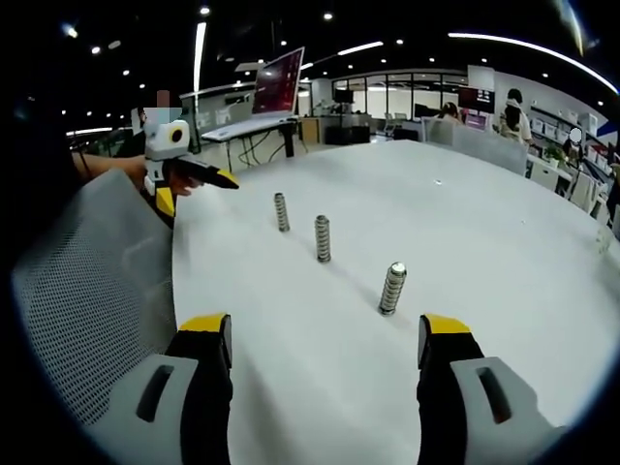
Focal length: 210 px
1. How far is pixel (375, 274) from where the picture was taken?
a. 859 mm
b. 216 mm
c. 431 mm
b
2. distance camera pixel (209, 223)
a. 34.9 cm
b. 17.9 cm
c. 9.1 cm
a
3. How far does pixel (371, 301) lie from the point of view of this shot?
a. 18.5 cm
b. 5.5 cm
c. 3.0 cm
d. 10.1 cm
a
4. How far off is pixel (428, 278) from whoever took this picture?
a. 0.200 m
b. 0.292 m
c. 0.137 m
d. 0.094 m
a
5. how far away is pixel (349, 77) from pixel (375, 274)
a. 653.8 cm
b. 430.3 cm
a
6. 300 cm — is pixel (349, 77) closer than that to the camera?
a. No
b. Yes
a
